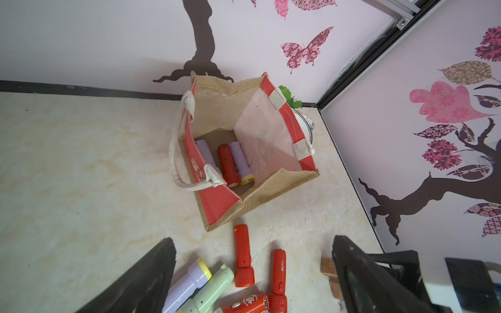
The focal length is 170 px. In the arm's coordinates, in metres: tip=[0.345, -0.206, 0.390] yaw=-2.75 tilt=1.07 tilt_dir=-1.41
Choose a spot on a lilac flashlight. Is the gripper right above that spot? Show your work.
Lilac flashlight: at (246, 174)
Where the gripper would land: (186, 262)
Error right in the image ≈ 0.121 m
Error up in the image ≈ 0.203 m
Image right, in the arm's axes = (cos(yaw), sin(yaw)) = (cos(-2.75), sin(-2.75)) = (-0.924, -0.382)
Image up, in the arm's axes = (-sin(yaw), cos(yaw)) = (0.382, -0.924)
Move = error right × image right + error up × image up = 0.121 × (-0.924, -0.382) + 0.203 × (0.382, -0.924) = (-0.034, -0.234) m
New position = tip + move = (0.345, -0.206) + (-0.034, -0.234) = (0.311, -0.440) m
Length of the move = √((-0.034)² + (-0.234)²) = 0.236 m
Lined up (within 0.02 m)? 0.236 ≥ 0.02, so no
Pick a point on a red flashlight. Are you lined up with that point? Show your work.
Red flashlight: at (244, 273)
Where the gripper would land: (186, 262)
Error right in the image ≈ 0.124 m
Error up in the image ≈ -0.020 m
Image right, in the arm's axes = (cos(yaw), sin(yaw)) = (cos(-2.75), sin(-2.75)) = (-0.924, -0.382)
Image up, in the arm's axes = (-sin(yaw), cos(yaw)) = (0.382, -0.924)
Move = error right × image right + error up × image up = 0.124 × (-0.924, -0.382) + (-0.020) × (0.382, -0.924) = (-0.122, -0.029) m
New position = tip + move = (0.345, -0.206) + (-0.122, -0.029) = (0.223, -0.235) m
Length of the move = √((-0.122)² + (-0.029)²) = 0.125 m
Lined up (within 0.02 m)? 0.125 ≥ 0.02, so no
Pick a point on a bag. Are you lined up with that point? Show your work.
Bag: at (244, 111)
Where the gripper would land: (186, 262)
Error right in the image ≈ 0.080 m
Error up in the image ≈ 0.343 m
Image right, in the arm's axes = (cos(yaw), sin(yaw)) = (cos(-2.75), sin(-2.75)) = (-0.924, -0.382)
Image up, in the arm's axes = (-sin(yaw), cos(yaw)) = (0.382, -0.924)
Move = error right × image right + error up × image up = 0.080 × (-0.924, -0.382) + 0.343 × (0.382, -0.924) = (0.057, -0.347) m
New position = tip + move = (0.345, -0.206) + (0.057, -0.347) = (0.402, -0.553) m
Length of the move = √(0.057² + (-0.347)²) = 0.352 m
Lined up (within 0.02 m)? 0.352 ≥ 0.02, so no
